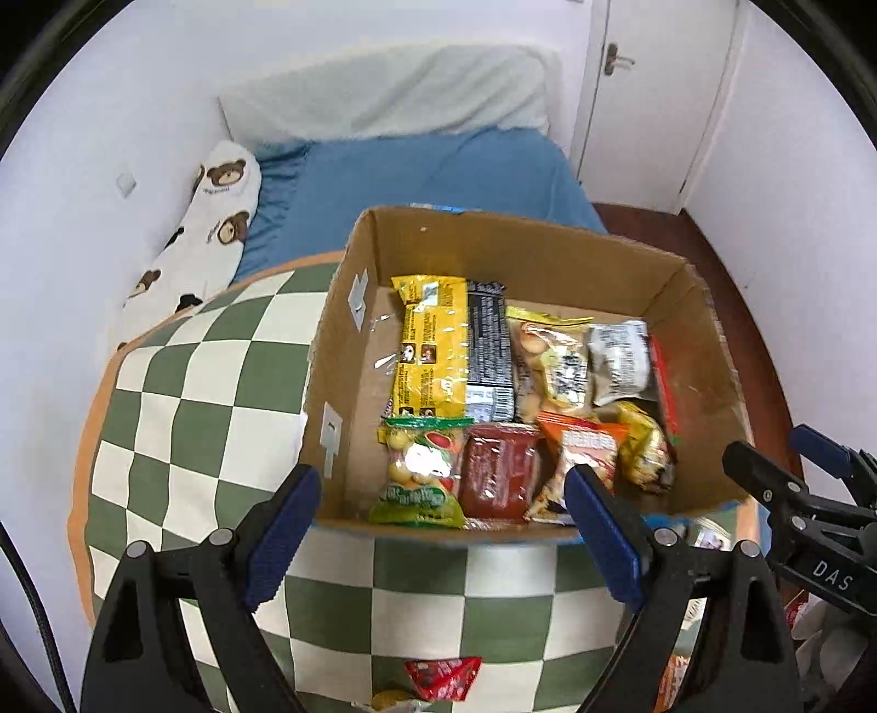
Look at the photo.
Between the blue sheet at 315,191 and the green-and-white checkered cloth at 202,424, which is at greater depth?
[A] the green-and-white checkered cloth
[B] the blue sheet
B
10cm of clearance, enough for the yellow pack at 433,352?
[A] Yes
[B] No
A
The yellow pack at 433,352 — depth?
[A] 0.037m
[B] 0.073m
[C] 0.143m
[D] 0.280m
D
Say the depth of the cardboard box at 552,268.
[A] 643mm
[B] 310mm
B
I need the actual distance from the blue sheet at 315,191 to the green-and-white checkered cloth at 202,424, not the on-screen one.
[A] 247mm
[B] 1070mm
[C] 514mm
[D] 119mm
B
